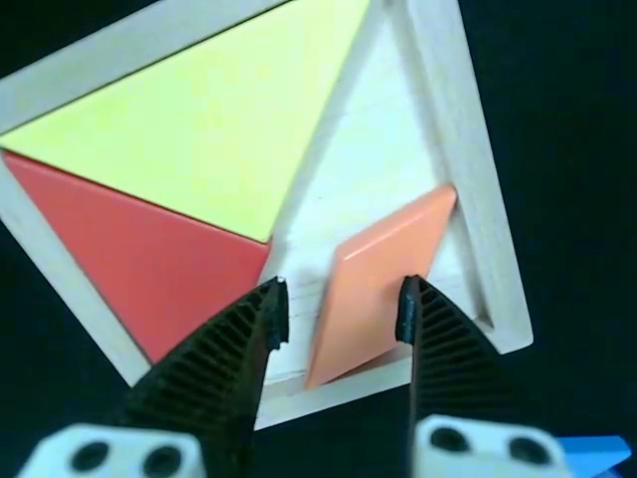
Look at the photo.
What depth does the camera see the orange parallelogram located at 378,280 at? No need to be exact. Looks like 0.13 metres.
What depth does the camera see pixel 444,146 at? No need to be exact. Looks like 0.12 metres.
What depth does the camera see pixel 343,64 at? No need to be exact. Looks like 0.11 metres.
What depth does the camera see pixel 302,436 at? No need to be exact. Looks like 0.16 metres.
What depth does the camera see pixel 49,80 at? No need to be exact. Looks like 0.10 metres.
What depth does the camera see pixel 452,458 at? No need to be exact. Looks like 0.07 metres.
